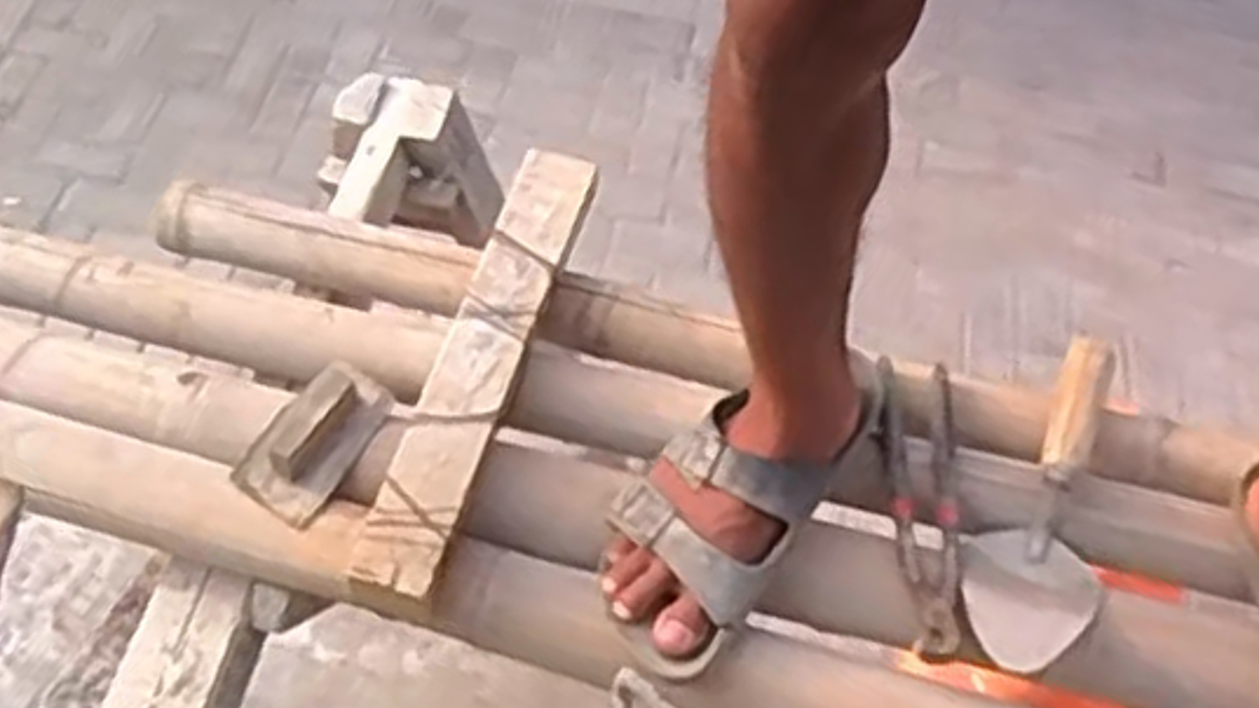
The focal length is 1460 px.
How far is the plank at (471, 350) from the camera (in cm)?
103.3
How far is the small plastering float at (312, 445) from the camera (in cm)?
101.8
